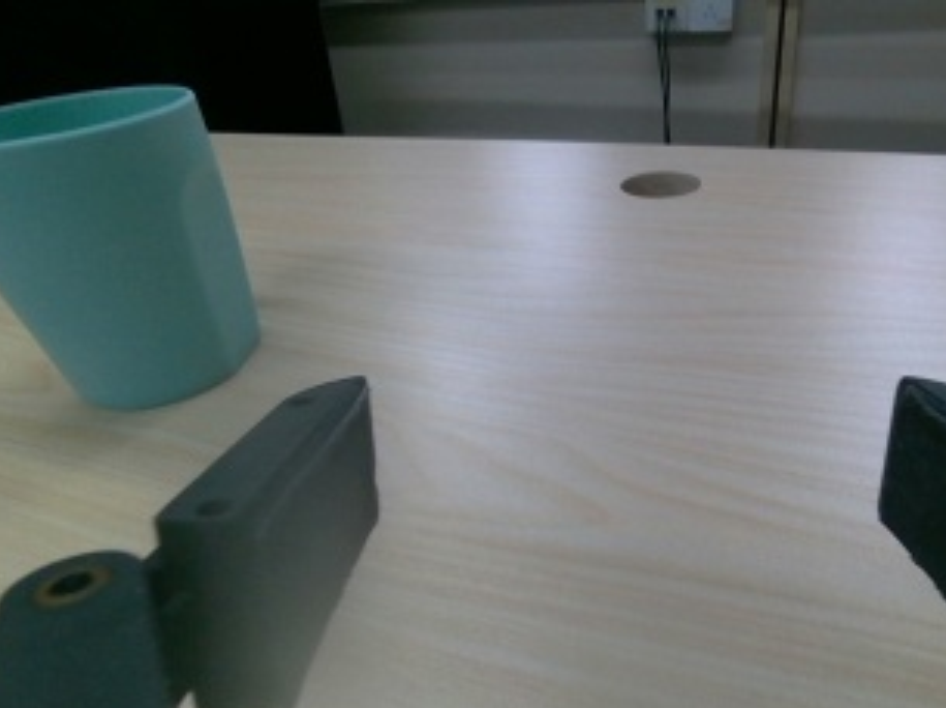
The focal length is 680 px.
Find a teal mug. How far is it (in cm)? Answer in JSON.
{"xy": [69, 178], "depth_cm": 20.0}
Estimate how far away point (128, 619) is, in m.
0.054
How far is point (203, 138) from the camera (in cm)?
23.8
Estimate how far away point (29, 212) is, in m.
0.201
